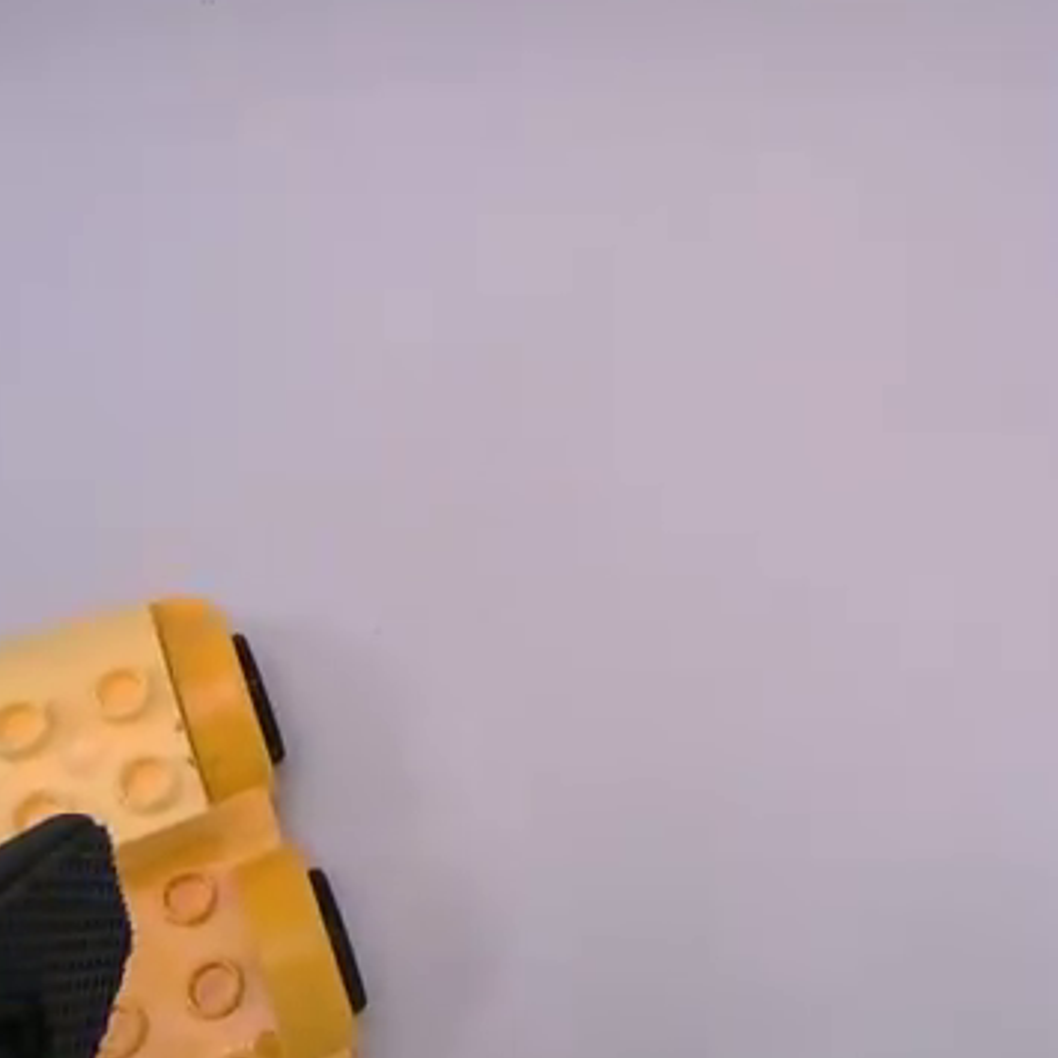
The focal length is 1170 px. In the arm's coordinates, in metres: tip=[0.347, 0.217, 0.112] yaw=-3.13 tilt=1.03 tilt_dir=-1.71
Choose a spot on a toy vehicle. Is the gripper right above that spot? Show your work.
Toy vehicle: pixel (135, 722)
Going straight down, the gripper lands at: (492, 1039)
Gap right in the image: about -0.068 m
Gap up in the image: about 0.043 m
Image right, in the arm's axes = (cos(yaw), sin(yaw)) = (cos(-3.13), sin(-3.13)) = (-1.000, -0.012)
Image up, in the arm's axes = (-sin(yaw), cos(yaw)) = (0.012, -1.000)
Move = gap right * image right + gap up * image up = -0.068 * (-1.000, -0.012) + 0.043 * (0.012, -1.000) = (0.069, -0.042) m
New position = tip + move = (0.347, 0.217) + (0.069, -0.042) = (0.416, 0.175) m
Length of the move = sqrt(0.069^2 + (-0.042)^2) = 0.081 m
Lined up (within 0.02 m)? 0.081 >= 0.02, so no
